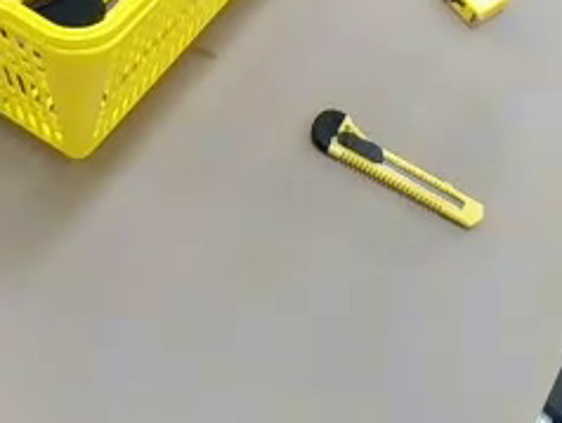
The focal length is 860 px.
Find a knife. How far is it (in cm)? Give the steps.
Position in the image: (397, 166)
Edge pixels: (314, 119), (473, 225)
Span in pixels = sqrt((473 - 314)^2 + (225 - 119)^2) = 191 px
Real span ≈ 14.4 cm
Depth = focal length * real span / span in pixels = 860 * 14.4 / 191 = 64.8 cm
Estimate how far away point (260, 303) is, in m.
0.581
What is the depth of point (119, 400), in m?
0.549
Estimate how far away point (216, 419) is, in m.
0.549
